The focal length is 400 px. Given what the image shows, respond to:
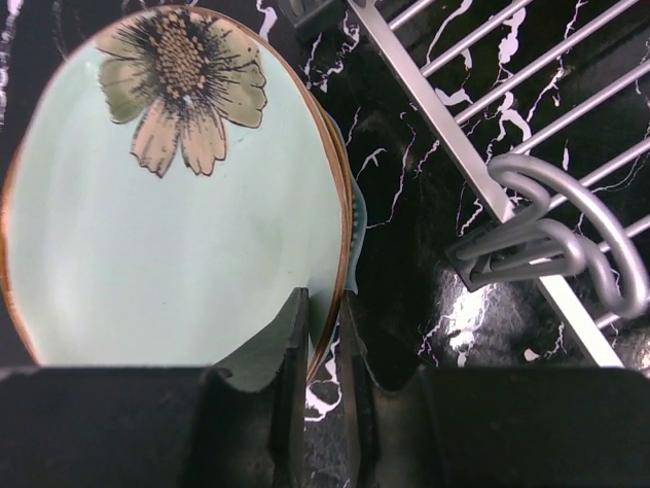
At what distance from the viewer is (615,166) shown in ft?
0.477

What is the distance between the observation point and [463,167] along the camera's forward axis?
0.135 m

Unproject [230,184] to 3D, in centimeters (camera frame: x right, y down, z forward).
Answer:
(-4.2, -2.7, 18.2)

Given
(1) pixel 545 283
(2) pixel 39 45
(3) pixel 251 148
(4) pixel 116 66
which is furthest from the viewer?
(2) pixel 39 45

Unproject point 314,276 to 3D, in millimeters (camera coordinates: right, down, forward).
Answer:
(-4, 12, 154)

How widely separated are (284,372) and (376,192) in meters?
0.148

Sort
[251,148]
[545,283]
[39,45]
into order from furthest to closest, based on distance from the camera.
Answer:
[39,45]
[251,148]
[545,283]

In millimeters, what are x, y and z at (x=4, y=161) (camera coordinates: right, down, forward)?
(-213, -55, 268)

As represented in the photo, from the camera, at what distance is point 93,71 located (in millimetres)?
200

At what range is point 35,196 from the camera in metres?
0.216

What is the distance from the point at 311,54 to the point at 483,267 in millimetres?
150

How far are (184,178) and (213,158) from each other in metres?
0.019

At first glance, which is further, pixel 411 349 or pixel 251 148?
pixel 411 349

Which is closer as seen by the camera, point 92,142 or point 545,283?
point 545,283

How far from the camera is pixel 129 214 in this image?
8.12 inches

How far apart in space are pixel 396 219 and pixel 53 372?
18.5 centimetres

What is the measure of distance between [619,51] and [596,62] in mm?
10

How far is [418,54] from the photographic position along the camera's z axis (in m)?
0.205

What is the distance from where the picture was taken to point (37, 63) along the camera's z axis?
0.261 m

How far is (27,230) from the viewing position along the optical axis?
21.7 centimetres

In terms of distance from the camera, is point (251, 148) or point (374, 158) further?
point (374, 158)

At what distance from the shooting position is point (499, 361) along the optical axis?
0.196 m

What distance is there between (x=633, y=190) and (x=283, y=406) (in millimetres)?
196
